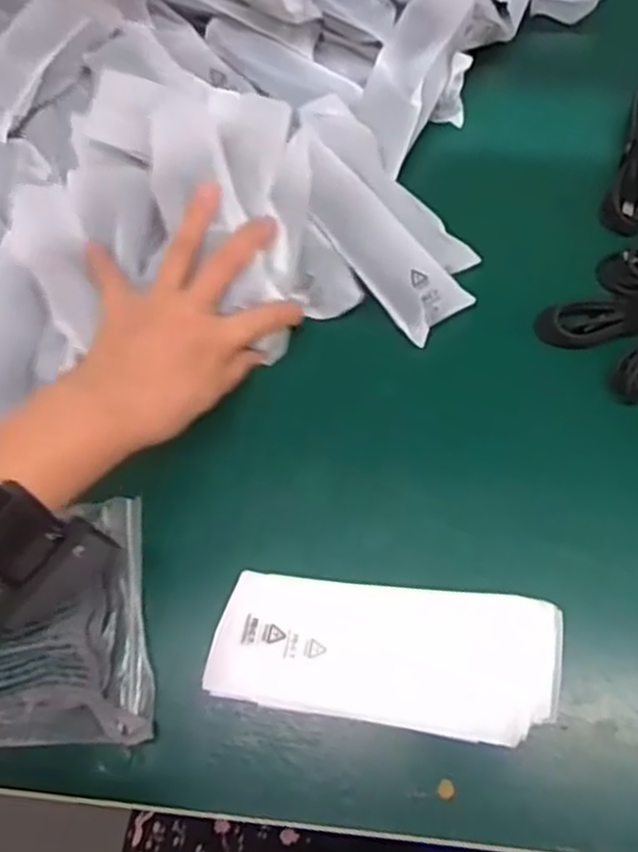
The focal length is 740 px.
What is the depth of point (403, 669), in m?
0.444
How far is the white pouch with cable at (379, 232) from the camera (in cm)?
48.7
